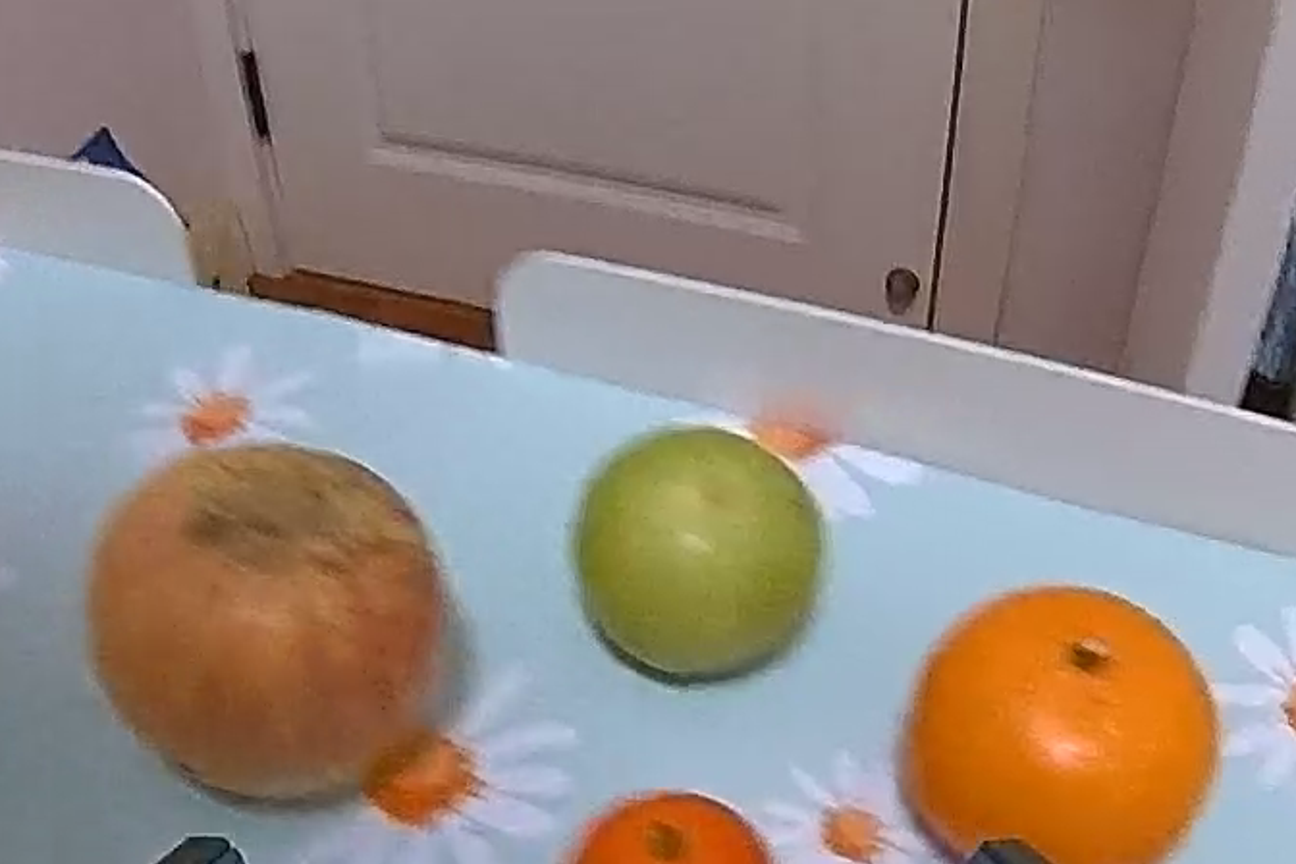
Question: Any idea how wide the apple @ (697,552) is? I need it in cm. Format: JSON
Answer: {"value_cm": 5.2}

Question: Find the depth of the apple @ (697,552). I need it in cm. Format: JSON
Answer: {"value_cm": 28.1}

